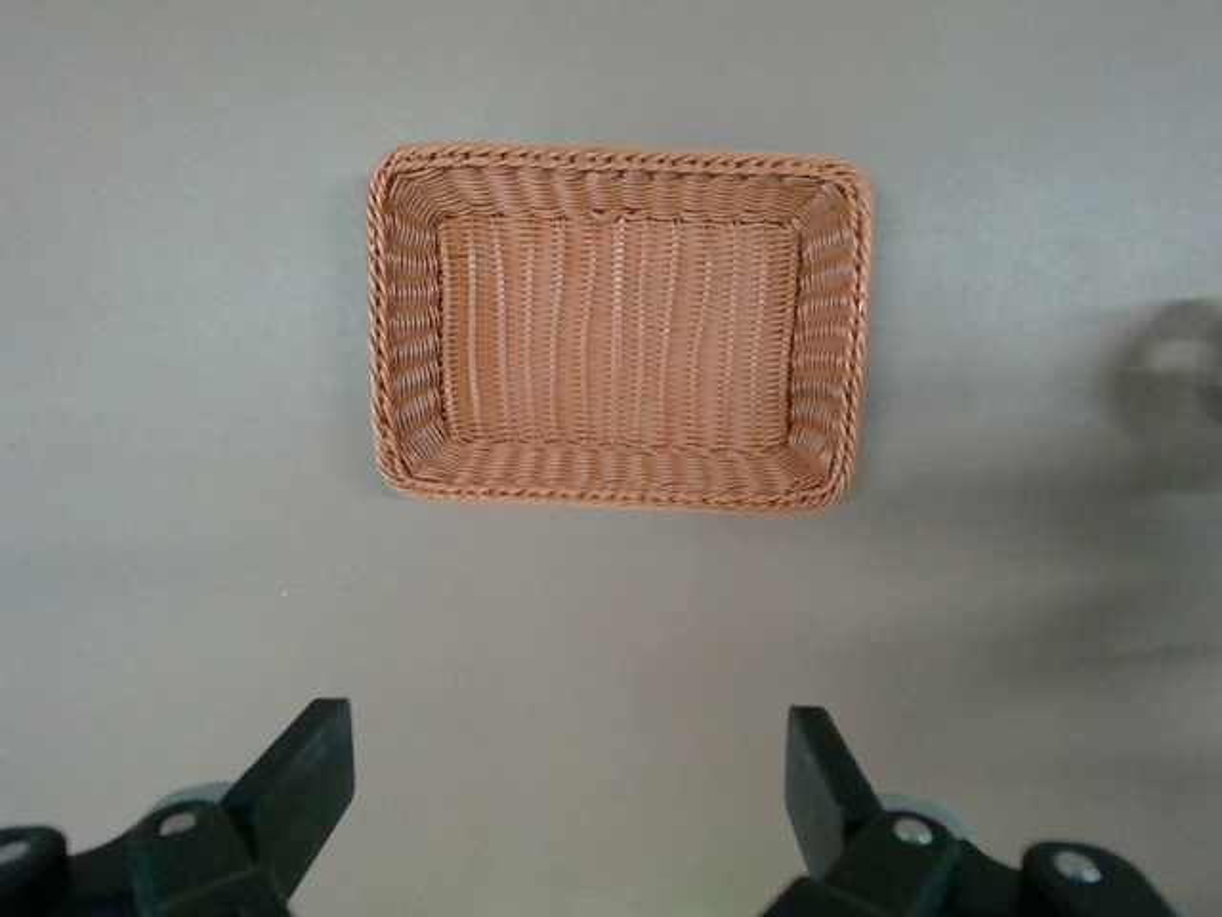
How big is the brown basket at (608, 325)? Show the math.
Physical size ≈ 34.2 cm
Edges: (371, 317), (864, 337)
Apparent size = √((864 - 371)² + (337 - 317)²) = 493 px
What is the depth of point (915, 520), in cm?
59.6
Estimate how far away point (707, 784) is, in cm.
64.0
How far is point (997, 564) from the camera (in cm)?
60.1
